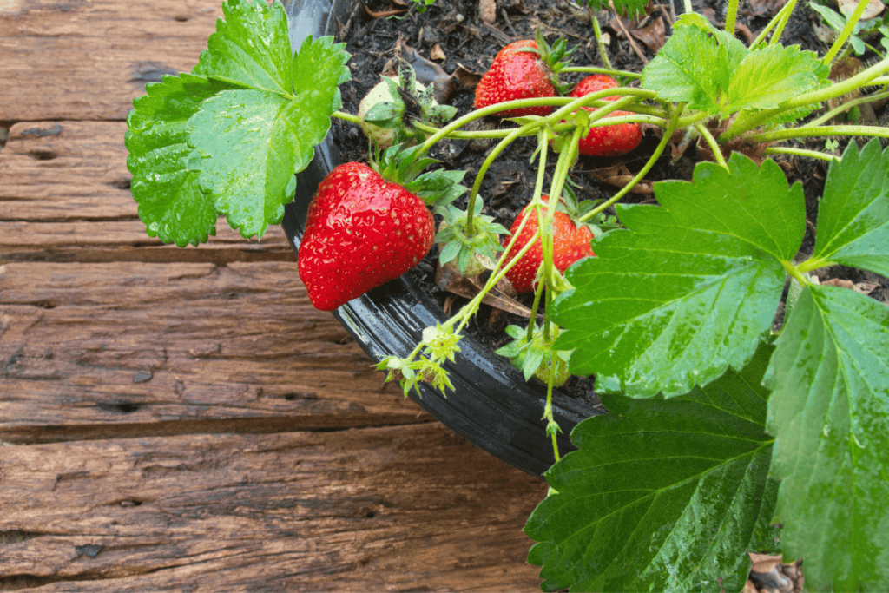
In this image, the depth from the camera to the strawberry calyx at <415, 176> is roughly 0.198 m.
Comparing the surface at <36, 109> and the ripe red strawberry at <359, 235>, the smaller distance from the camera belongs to the ripe red strawberry at <359, 235>.
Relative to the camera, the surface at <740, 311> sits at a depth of 0.142 m.
